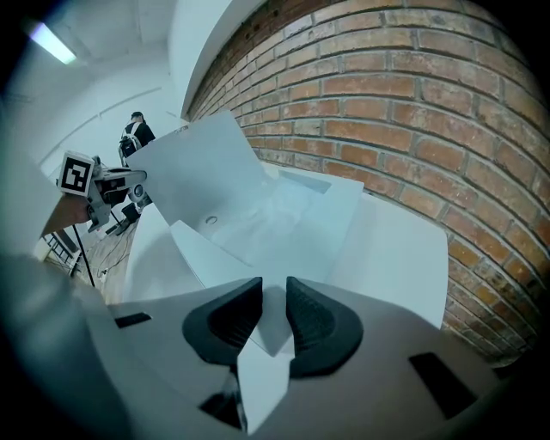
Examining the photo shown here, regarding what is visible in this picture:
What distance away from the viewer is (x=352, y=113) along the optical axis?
0.780ft

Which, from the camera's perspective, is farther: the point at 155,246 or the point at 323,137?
the point at 323,137

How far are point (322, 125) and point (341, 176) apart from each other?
0.16m

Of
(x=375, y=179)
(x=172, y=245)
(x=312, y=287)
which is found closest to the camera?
(x=312, y=287)

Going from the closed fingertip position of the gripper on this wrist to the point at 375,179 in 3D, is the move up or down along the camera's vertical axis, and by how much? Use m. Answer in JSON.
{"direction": "up", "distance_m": 0.151}

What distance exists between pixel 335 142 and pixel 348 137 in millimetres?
41

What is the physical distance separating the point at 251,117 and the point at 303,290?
0.72 meters

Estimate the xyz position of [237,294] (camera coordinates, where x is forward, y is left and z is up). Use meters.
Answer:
(0.076, 0.024, -0.051)

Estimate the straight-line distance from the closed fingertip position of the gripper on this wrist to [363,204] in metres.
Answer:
0.30

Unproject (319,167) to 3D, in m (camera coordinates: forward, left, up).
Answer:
(0.404, -0.150, 0.167)

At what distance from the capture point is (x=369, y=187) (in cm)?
30.1

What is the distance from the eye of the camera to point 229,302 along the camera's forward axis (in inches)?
2.61

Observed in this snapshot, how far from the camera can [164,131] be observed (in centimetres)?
164.9

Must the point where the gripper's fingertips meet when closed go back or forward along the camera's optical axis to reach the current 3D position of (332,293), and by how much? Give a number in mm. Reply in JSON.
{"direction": "back", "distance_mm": 33}

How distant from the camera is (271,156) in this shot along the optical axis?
0.58 metres

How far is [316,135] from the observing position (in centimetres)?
35.1

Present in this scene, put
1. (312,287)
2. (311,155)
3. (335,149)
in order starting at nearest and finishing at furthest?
(312,287) < (335,149) < (311,155)

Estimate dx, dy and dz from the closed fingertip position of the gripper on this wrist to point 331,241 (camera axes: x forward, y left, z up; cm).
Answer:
(2.9, -7.0, 2.6)

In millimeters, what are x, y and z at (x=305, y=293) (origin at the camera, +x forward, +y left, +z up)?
(77, -21, -51)

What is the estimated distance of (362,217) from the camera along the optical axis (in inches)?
9.95

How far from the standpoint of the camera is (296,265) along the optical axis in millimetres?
124

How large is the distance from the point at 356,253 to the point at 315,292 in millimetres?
163

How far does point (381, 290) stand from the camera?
0.454 feet

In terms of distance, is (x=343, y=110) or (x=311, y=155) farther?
(x=311, y=155)

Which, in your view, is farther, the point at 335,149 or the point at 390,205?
the point at 335,149

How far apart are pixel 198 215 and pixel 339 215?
0.27 meters

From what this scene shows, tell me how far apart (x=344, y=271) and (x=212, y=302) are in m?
0.19
